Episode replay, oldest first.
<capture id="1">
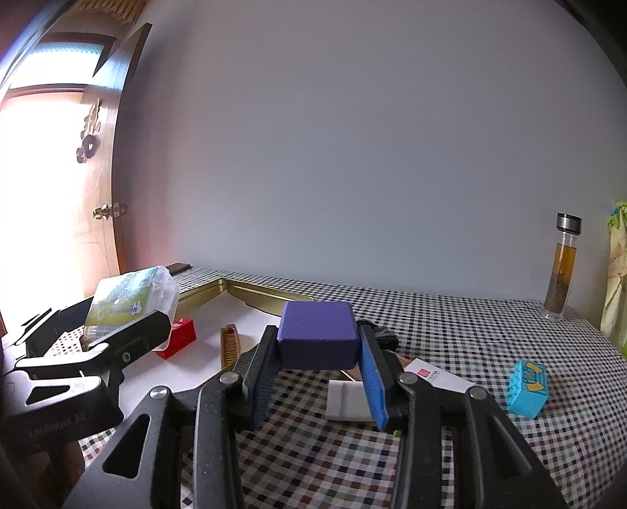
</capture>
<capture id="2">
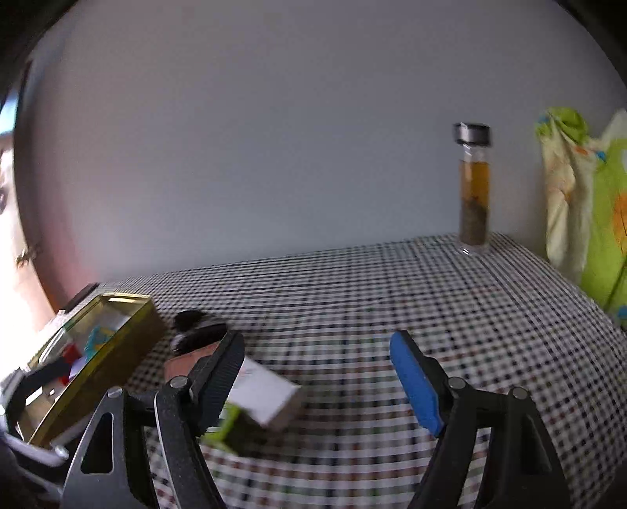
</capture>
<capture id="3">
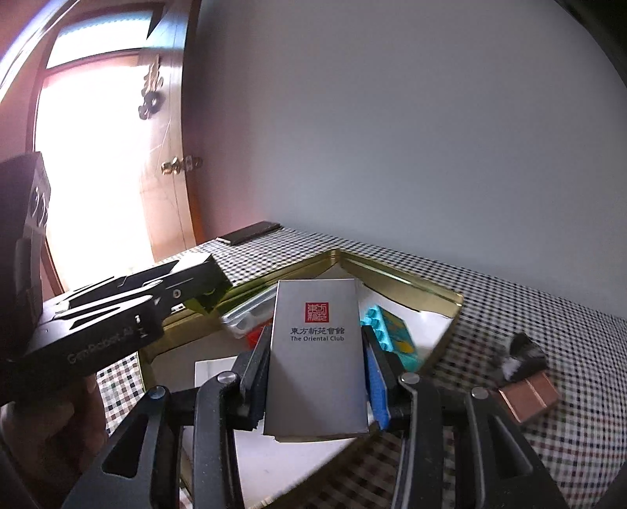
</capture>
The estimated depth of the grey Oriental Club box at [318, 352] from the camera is 9 cm.
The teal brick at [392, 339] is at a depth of 18 cm.
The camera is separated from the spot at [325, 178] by 53 cm.
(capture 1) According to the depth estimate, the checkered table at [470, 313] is 37 cm from the camera.
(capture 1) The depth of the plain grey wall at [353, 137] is 44 cm.
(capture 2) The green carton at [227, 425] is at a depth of 12 cm.
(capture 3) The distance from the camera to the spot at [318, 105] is 46 cm.
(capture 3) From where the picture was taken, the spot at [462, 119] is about 30 cm away.
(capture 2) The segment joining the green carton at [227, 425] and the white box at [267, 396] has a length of 4 cm.
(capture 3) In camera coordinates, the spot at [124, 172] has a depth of 94 cm.
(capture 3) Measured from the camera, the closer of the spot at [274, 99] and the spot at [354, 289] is the spot at [354, 289].
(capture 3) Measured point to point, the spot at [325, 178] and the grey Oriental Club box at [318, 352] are 50 cm apart.
